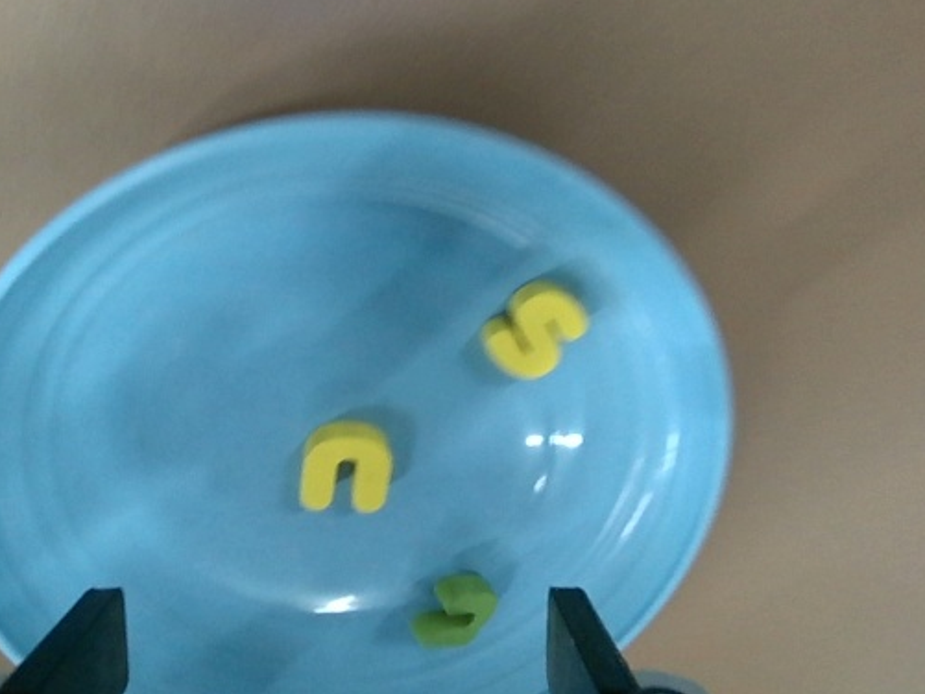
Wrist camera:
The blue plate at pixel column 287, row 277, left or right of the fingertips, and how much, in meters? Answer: Left by 0.013 meters
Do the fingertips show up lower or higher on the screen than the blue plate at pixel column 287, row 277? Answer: Lower
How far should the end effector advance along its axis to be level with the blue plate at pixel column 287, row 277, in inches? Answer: 0.5 inches
